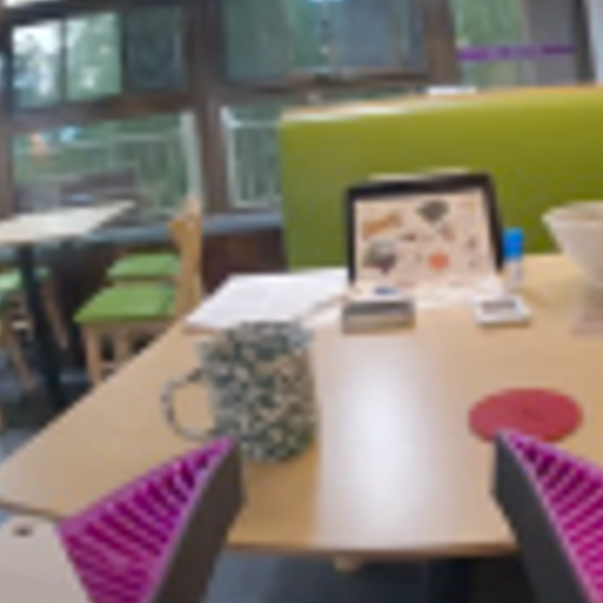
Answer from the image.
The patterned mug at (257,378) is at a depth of 41 cm.
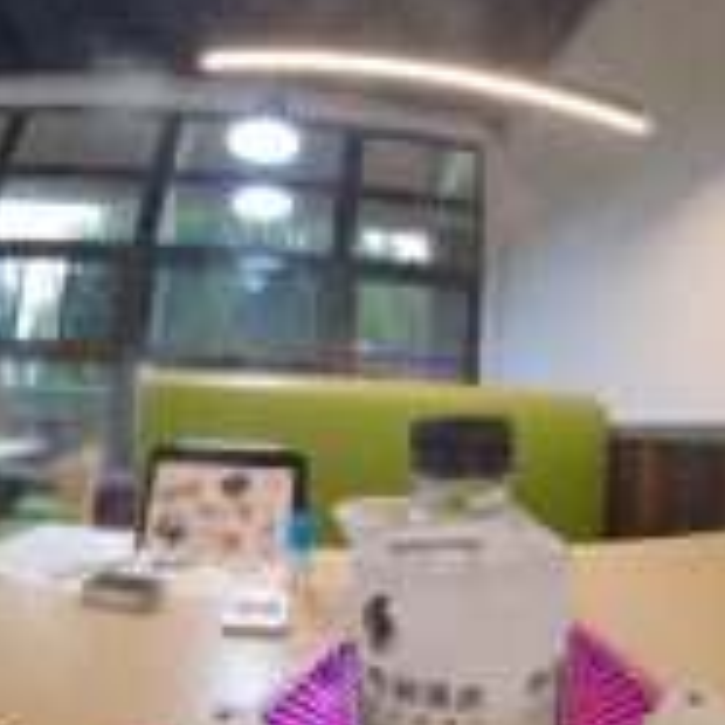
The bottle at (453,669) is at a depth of 9 cm.
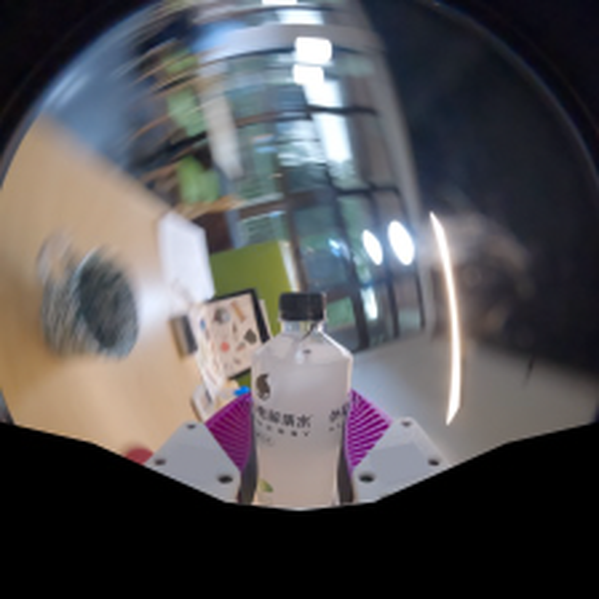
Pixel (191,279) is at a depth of 57 cm.
